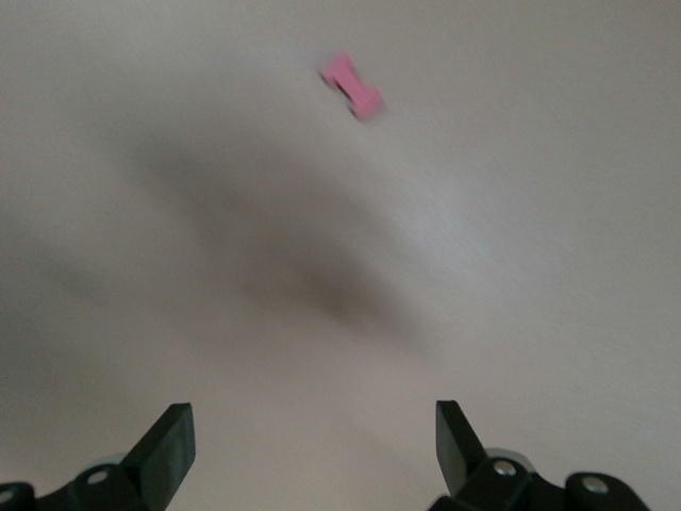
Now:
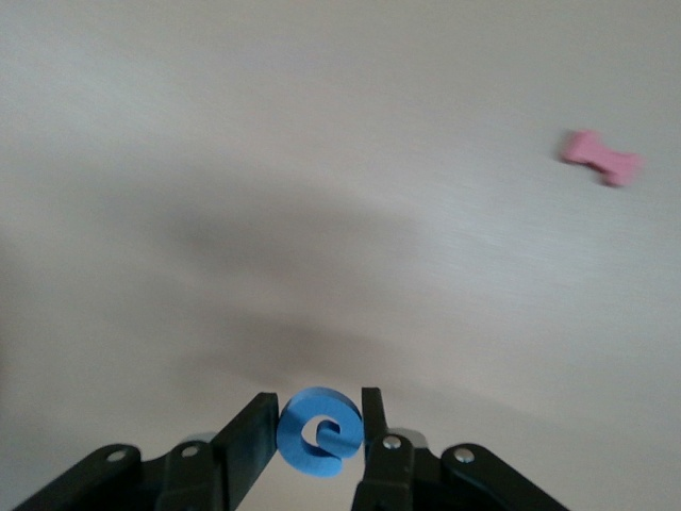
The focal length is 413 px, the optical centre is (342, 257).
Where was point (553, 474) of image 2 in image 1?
[293, 385]
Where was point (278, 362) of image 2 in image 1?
[75, 229]
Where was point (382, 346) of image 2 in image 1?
[170, 238]
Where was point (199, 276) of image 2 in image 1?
[18, 132]
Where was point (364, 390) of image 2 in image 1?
on the gripper
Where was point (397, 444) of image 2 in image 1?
on the gripper
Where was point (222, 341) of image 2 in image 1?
[29, 197]
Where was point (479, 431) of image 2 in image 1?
[238, 334]
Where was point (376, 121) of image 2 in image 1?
[206, 33]
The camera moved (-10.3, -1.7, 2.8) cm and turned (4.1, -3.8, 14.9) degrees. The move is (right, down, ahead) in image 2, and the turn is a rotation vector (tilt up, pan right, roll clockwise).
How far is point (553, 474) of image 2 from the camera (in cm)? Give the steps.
In image 1: (293, 385)
Lens distortion: small
Corrected for the turn = (293, 385) rotated by (-4.1, 3.8, -14.9) degrees = (359, 422)
Shift in x = 359 - 553 = -194 px
Pixels from centre = 359 - 342 = 17 px
Depth = (focal length * move right - pixels from centre * move ahead) / shift = (413 * (-10.3) - 17 * 2.8) / (-194) = (-4253.9 - 47.6) / (-194) = -4301.5 / (-194) = 22.2 cm
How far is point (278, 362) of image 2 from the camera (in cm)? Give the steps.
In image 1: (75, 229)
Lens distortion: small
Corrected for the turn = (75, 229) rotated by (-4.1, 3.8, -14.9) degrees = (117, 322)
Shift in x = 117 - 278 = -161 px
Pixels from centre = 117 - 342 = -225 px
Depth = (focal length * move right - pixels from centre * move ahead) / shift = (413 * (-10.3) - (-225) * 2.8) / (-161) = (-4253.9 - (-630)) / (-161) = -3623.9 / (-161) = 22.5 cm
